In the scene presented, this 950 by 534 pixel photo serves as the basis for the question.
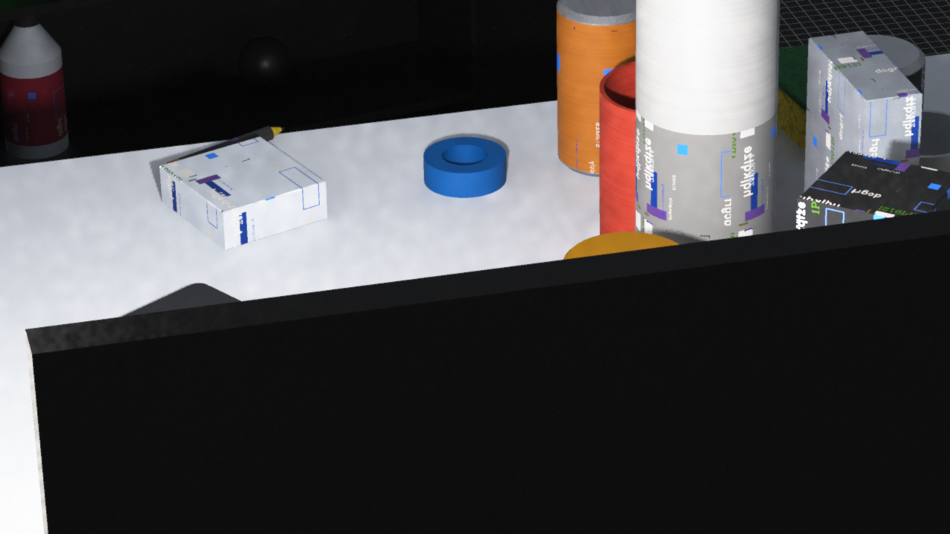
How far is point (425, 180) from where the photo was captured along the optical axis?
2.41 metres

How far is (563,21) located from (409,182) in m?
0.16

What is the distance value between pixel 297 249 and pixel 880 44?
41.3 centimetres

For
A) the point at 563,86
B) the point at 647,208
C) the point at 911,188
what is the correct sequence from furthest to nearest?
1. the point at 563,86
2. the point at 647,208
3. the point at 911,188

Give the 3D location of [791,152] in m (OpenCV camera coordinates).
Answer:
(0.223, -0.081, 2.444)

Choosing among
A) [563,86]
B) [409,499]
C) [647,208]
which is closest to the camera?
[409,499]

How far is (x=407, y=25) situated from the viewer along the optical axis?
387.1 centimetres

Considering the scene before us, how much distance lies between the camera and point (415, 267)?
2.30 m

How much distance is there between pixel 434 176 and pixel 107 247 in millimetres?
232

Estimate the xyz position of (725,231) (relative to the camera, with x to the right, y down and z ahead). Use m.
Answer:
(0.155, -0.022, 2.147)

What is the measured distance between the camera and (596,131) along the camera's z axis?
7.856ft

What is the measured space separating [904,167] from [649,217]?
21.4cm

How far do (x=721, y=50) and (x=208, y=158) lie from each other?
1.476 ft

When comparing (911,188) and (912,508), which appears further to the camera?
(911,188)

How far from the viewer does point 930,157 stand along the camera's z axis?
2181mm

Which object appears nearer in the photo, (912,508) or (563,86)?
(912,508)

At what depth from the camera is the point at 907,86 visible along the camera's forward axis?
210.7 cm

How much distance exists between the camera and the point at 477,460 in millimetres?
1355

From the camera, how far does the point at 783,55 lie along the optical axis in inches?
98.39

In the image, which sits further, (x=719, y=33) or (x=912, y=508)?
(x=719, y=33)

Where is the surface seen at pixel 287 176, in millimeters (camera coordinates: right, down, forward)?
(-128, -61, 2360)

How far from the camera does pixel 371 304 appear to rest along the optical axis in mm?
1317

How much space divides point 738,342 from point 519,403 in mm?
90
